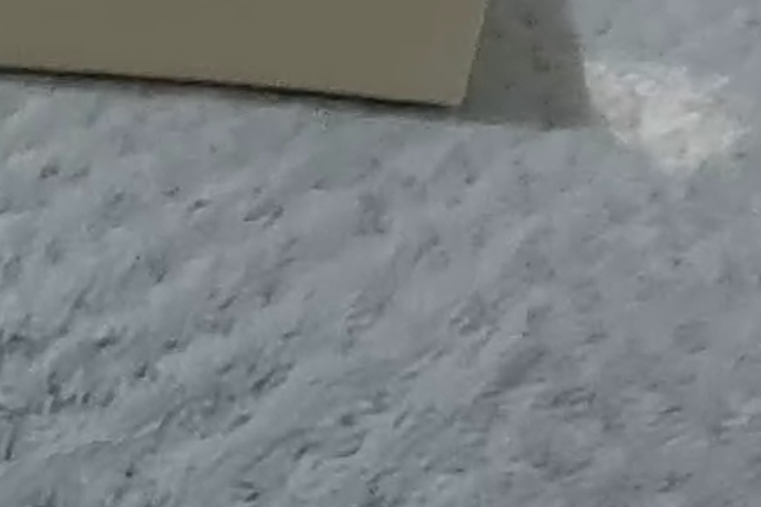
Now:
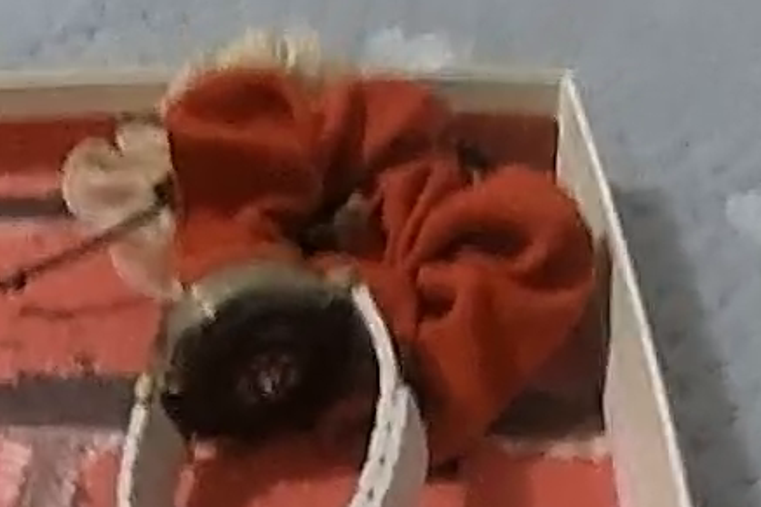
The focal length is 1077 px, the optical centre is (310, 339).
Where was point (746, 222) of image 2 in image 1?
out of view
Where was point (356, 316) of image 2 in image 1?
out of view
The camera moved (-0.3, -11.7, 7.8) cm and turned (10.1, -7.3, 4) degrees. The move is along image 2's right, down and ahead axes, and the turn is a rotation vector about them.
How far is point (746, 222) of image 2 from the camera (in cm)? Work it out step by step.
In image 1: out of view, so can't triangulate
Depth ≈ 29.6 cm
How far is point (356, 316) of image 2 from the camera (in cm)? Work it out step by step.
In image 1: out of view, so can't triangulate
Depth ≈ 21.1 cm
